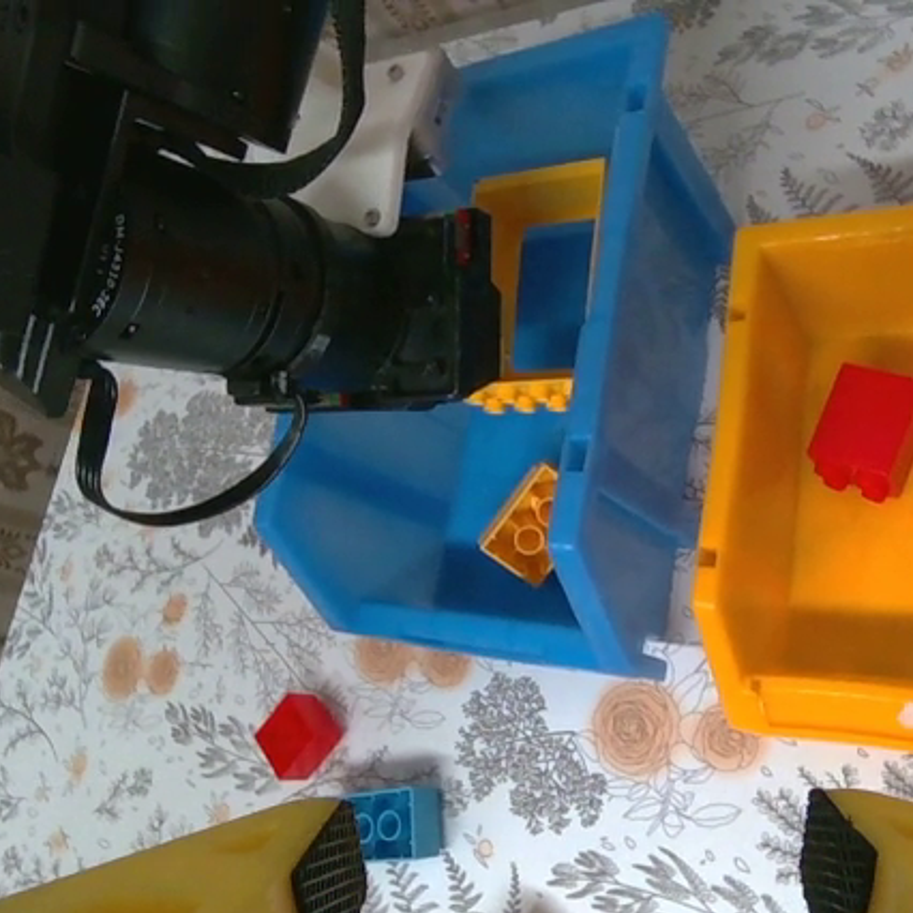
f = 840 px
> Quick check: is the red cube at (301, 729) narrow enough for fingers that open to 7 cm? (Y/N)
Y.
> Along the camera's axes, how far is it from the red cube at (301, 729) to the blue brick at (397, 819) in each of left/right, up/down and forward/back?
Right: 5.5 cm, down: 3.2 cm and back: 3.4 cm.
